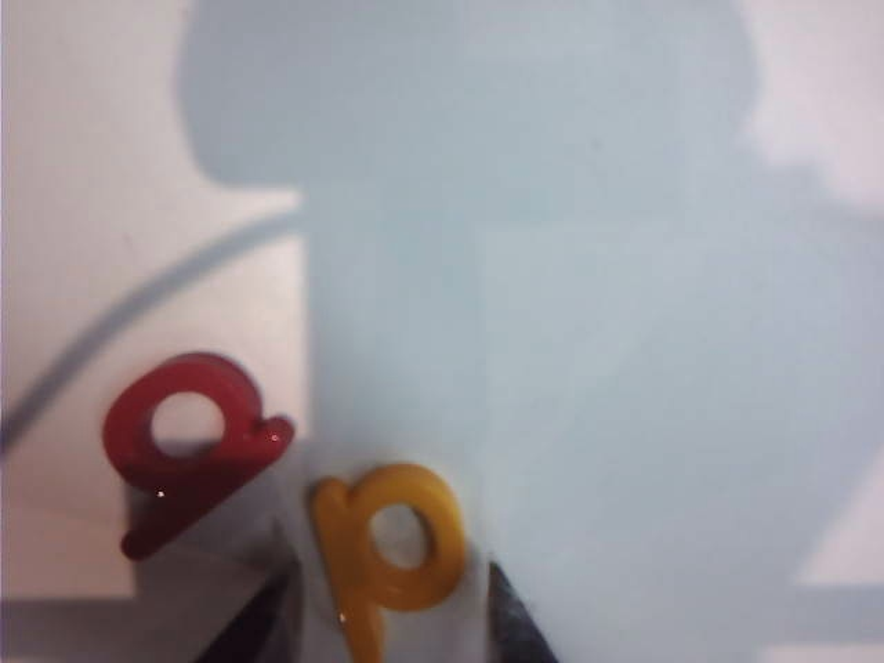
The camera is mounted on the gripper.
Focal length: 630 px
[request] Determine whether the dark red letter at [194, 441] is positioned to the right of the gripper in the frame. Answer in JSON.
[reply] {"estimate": false}
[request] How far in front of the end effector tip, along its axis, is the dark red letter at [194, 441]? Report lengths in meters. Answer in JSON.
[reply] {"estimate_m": 0.013}
